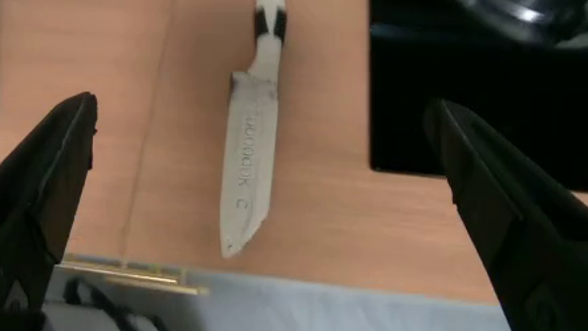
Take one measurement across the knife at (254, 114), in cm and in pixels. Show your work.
Real size ~ 4.6 cm
Edge pixels: (228, 112), (277, 116)
Apparent size = sqrt((277 - 228)**2 + (116 - 112)**2) = 49 px
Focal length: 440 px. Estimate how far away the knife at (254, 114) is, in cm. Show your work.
Distance from the camera = focal length * real size / apparent size = 440 * 4.6 / 49 = 41.3 cm
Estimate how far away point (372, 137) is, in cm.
39.9
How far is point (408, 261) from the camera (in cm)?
35.6
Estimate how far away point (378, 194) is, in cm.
37.8
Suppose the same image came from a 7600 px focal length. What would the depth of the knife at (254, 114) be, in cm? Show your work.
Distance from the camera = focal length * real size / apparent size = 7600 * 4.6 / 49 = 713.5 cm
